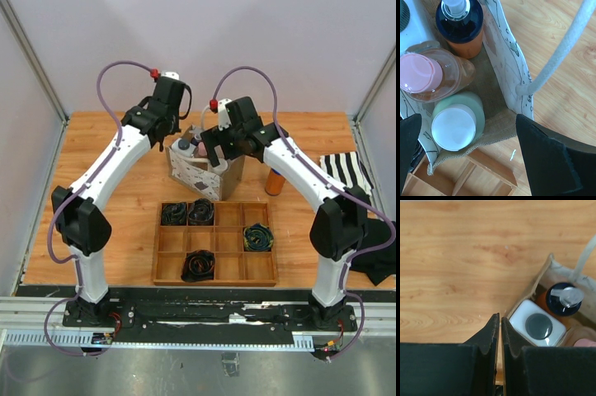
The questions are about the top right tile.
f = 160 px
How far should I advance the hand so its fingertips are level with the dark blue pump at pixel 459,22? 7.7 centimetres.
Give me the side offset to the dark blue pump at pixel 459,22, measured from the fingertips. Left 0.8 centimetres.
Does the end effector need a leftward or rightward shift to align with the white cap at pixel 454,127? Left.
